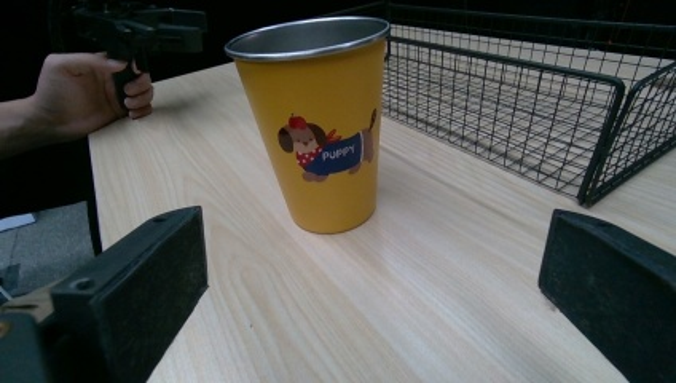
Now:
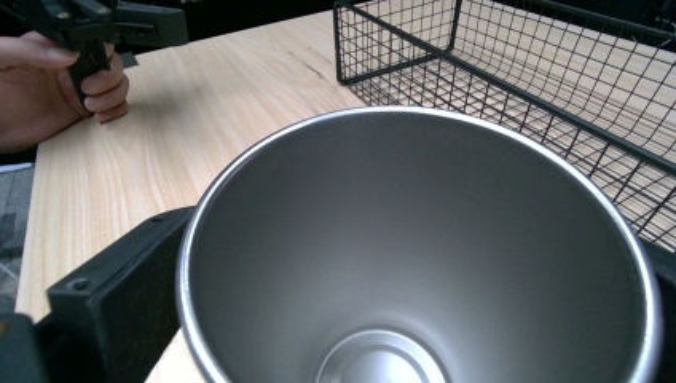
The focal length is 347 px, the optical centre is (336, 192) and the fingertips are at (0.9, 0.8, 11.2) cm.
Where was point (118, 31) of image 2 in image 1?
[159, 41]
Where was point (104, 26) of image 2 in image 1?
[150, 38]
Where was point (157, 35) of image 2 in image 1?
[183, 44]
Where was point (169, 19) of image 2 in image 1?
[191, 34]
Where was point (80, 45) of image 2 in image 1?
[134, 51]
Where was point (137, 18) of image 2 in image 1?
[171, 33]
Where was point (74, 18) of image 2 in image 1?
[133, 32]
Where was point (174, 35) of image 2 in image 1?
[193, 44]
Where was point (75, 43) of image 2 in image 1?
[132, 49]
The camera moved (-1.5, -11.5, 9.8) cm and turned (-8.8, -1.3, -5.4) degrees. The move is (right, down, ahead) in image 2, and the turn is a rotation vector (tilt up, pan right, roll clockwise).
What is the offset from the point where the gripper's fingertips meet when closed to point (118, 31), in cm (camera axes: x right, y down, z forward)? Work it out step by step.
Match in image 1: (159, 41)
Lens distortion: small
Corrected for the turn = (159, 41) rotated by (8.8, 1.3, 5.4) degrees = (172, -43)
Parallax in y = -43 - 31 = -74 px
Pixels from centre = -43 - 192 = -235 px
Depth = (focal length × move down - pixels from centre × move ahead) / parallax = (347 × (-11.5) - (-235) × 9.8) / (-74) = (-3990.5 - (-2303)) / (-74) = -1687.5 / (-74) = 22.8 cm
Right of the camera ≈ -14.5 cm
Down from the camera ≈ -10.7 cm
From the fingertips = (right, down, depth) - fingertips = (-14.5, -10.7, 22.8) - (0.9, 0.8, 11.2) = (-15.4, -11.5, 11.6) cm
Would closing now pinch that exact spot? no
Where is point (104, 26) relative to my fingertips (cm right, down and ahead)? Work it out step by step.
Match in image 1: (150, 38)
Lens distortion: small
Corrected for the turn = (150, 38) rotated by (8.8, 1.3, 5.4) degrees = (163, -47)
Parallax in y = -47 - 26 = -73 px
Pixels from centre = -47 - 192 = -239 px
Depth = (focal length × move down - pixels from centre × move ahead) / parallax = (347 × (-11.5) - (-239) × 9.8) / (-73) = (-3990.5 - (-2342.2)) / (-73) = -1648.3 / (-73) = 22.6 cm
Right of the camera ≈ -15.3 cm
Down from the camera ≈ -11.0 cm
From the fingertips = (right, down, depth) - fingertips = (-15.3, -11.0, 22.6) - (0.9, 0.8, 11.2) = (-16.2, -11.8, 11.4) cm
Would closing now pinch that exact spot? no
